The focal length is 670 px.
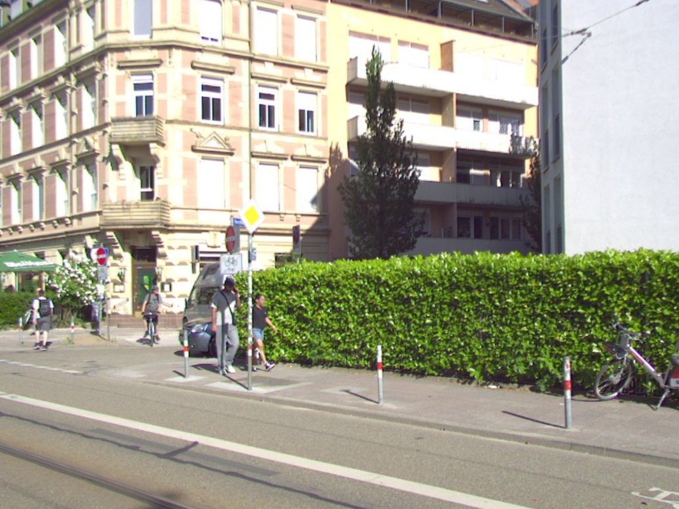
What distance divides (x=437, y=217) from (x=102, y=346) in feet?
61.9

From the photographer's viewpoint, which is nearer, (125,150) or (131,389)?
(131,389)

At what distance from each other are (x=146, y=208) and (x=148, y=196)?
215 centimetres

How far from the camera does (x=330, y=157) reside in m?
32.6

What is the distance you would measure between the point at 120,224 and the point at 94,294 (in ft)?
9.92

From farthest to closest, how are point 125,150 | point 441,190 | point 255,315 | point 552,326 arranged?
point 441,190, point 125,150, point 255,315, point 552,326

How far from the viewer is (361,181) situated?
27.8 m

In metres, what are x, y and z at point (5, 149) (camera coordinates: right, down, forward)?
(-18.32, -5.58, 37.19)

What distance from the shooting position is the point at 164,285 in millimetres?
28764

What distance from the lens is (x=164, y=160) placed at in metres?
29.1

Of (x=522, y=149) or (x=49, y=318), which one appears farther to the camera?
(x=522, y=149)

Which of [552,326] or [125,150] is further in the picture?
[125,150]

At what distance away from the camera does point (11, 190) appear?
3648 centimetres

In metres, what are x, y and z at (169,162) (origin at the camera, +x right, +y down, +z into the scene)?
(-7.35, -3.83, 29.11)

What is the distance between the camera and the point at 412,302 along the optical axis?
36.8 ft

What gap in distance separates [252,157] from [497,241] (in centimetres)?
1482

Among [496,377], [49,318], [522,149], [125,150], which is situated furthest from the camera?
[522,149]

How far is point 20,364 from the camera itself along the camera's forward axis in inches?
653

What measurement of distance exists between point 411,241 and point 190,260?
9.62 meters

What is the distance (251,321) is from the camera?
12580 mm

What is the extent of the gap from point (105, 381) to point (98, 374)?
5.17 feet

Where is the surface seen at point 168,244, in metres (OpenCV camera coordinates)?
(-7.34, -0.42, 28.90)

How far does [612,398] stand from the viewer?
856 centimetres
